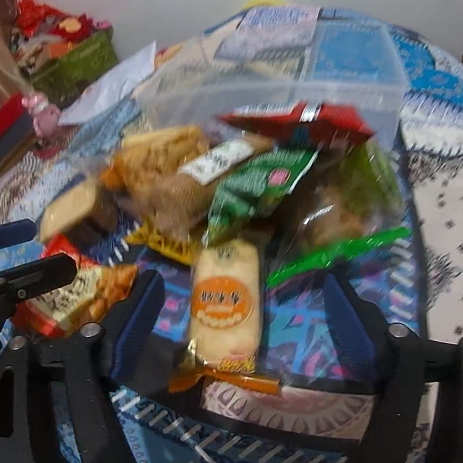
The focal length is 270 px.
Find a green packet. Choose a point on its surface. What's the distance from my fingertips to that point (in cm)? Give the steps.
Where the fingertips would meet: pixel (244, 283), depth ≈ 12.9 cm
Green packet: pixel (254, 189), depth ≈ 12.9 cm
Ahead = object depth - fingertip depth = 12.9 - 12.9 = 0.0 cm
Right of the fingertips ≈ 0.5 cm
Down from the fingertips ≈ -4.5 cm
Total distance = √(ahead² + right² + down²) = √(0.0² + 0.5² + (-4.5)²) = 4.5 cm
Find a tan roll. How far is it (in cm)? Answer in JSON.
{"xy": [201, 176], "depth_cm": 17.0}
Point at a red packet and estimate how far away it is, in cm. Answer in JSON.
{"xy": [299, 123], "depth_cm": 14.1}
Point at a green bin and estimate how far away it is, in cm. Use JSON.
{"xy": [73, 61], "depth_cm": 113.7}
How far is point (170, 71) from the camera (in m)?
0.427
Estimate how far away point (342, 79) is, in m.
0.301
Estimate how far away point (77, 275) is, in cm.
16.4
